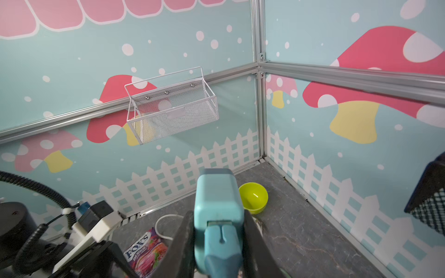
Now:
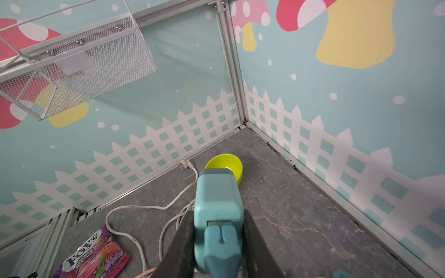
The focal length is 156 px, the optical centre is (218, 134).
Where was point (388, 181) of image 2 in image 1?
[376, 219]
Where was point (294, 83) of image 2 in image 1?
[312, 139]
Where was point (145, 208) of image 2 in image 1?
hidden
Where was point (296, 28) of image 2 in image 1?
[316, 107]
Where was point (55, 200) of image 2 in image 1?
[108, 202]
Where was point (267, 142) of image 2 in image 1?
[284, 177]
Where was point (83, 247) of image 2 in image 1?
[136, 244]
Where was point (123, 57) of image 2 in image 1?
[202, 110]
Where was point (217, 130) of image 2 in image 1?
[240, 160]
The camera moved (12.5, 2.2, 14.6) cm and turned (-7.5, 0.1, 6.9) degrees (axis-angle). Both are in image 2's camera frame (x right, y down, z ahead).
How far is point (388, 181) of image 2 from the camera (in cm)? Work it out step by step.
In image 1: (376, 219)
Lens distortion: small, but non-square pixels can throw off triangulation
Estimated depth ≈ 27.2 cm
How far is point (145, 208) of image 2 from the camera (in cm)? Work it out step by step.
In image 1: hidden, so can't triangulate
Estimated depth ≈ 47.9 cm
